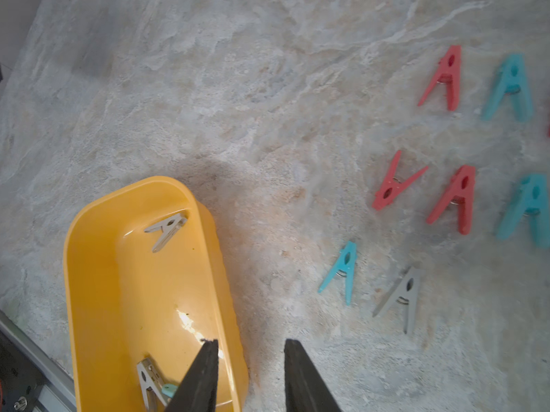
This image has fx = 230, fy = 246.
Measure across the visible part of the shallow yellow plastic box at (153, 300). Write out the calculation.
Actual span: about 20.6 cm
Edge pixels: (142, 180), (160, 374)
Apparent span = sqrt((160 - 142)^2 + (374 - 180)^2) = 195 px
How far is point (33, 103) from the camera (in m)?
0.41
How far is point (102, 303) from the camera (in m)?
0.27
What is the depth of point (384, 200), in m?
0.22
